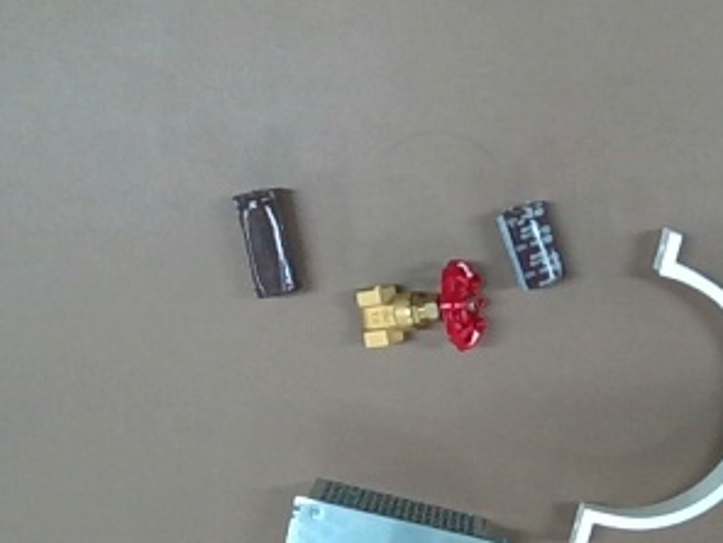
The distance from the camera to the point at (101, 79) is 585 mm.
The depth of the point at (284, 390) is 592 mm.
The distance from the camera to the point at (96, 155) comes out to 590 mm.
